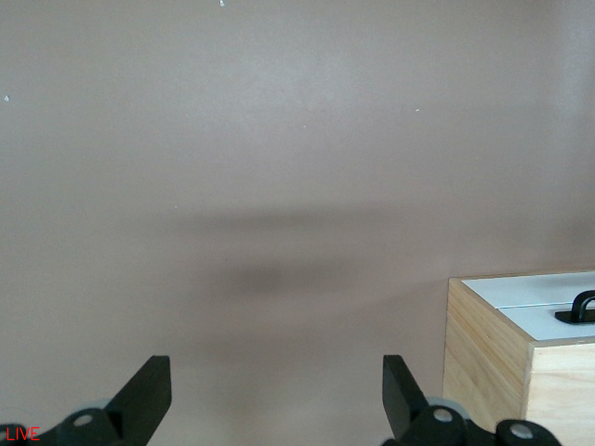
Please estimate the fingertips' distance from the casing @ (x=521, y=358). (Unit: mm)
approximately 365 mm
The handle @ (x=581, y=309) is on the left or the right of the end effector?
right
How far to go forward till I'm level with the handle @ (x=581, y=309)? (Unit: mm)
approximately 260 mm
